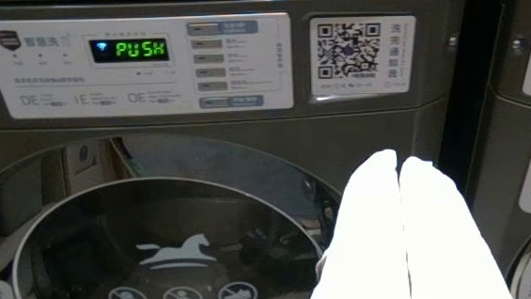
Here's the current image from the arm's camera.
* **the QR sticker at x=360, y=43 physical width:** 96 mm
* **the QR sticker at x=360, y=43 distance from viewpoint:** 597 mm
